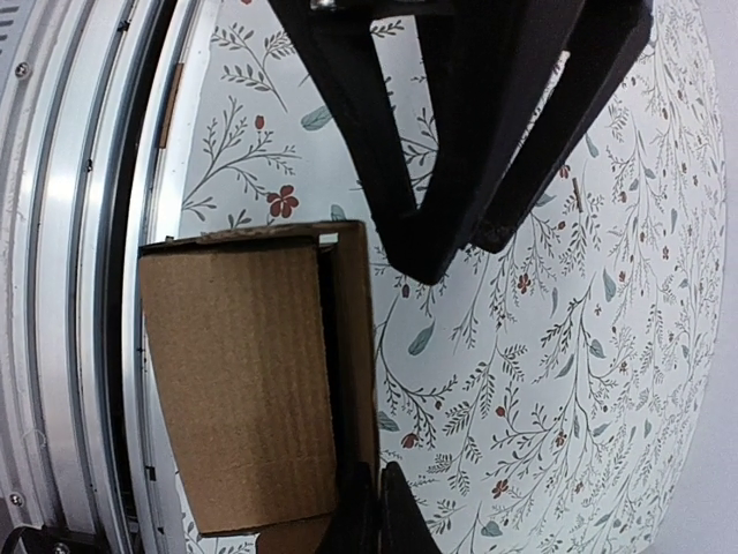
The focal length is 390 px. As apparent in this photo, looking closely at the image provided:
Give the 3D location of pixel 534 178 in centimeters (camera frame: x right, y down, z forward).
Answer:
(4.2, -2.5, 9.3)

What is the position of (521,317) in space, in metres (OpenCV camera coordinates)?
(0.116, 0.033, 0.286)

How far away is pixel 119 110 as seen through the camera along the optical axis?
7.11 inches

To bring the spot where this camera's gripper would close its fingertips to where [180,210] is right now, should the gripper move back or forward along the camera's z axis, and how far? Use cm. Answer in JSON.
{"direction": "forward", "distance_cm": 10.7}

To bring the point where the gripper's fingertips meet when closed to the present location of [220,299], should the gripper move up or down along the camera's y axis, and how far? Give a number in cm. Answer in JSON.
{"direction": "up", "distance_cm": 4.6}

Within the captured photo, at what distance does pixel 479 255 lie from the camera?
26.8 cm

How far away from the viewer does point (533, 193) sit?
3.73 inches

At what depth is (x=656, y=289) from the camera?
35.9 cm

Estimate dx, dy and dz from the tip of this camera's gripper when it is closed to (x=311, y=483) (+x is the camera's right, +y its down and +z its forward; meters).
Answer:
(-0.020, 0.013, 0.019)

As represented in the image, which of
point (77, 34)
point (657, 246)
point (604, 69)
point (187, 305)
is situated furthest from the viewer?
point (657, 246)

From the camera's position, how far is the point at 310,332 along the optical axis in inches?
4.13

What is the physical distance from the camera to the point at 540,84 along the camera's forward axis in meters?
0.05

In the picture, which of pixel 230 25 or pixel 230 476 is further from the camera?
pixel 230 25

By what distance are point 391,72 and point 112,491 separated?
33.3cm

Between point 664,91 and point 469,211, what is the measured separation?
19.70 inches

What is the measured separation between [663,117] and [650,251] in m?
0.17

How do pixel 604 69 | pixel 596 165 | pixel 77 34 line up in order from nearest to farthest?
pixel 604 69 → pixel 77 34 → pixel 596 165

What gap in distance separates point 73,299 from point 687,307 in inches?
24.44

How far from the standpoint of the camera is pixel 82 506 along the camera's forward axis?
0.595 feet

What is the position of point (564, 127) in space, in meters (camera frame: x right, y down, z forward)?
(0.047, -0.036, 0.083)

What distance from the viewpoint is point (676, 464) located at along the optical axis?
17.35 inches

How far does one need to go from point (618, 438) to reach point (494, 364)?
0.23 meters

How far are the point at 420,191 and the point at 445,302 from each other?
0.08 meters

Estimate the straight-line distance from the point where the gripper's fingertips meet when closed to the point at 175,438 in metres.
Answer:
0.06

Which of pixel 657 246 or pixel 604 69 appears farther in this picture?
pixel 657 246

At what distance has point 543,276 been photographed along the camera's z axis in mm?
291

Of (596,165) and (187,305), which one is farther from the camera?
(596,165)
